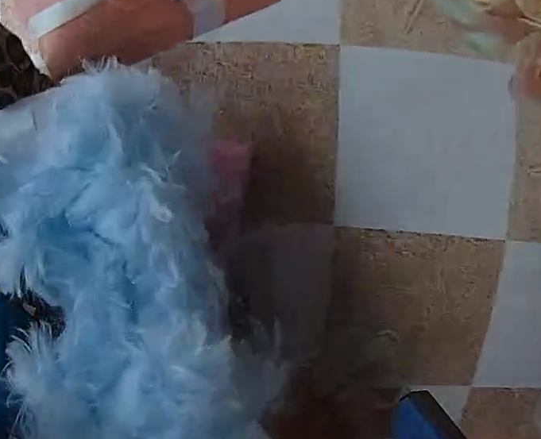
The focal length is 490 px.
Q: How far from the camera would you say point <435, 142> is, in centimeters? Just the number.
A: 16.3
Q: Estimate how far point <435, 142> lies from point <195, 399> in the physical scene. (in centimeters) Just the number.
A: 11.7
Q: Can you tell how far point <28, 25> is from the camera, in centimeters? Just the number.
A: 16.5
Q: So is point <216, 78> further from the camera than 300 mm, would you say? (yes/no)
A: No
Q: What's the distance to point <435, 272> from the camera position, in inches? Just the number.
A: 6.8
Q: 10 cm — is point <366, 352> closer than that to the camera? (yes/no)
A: No
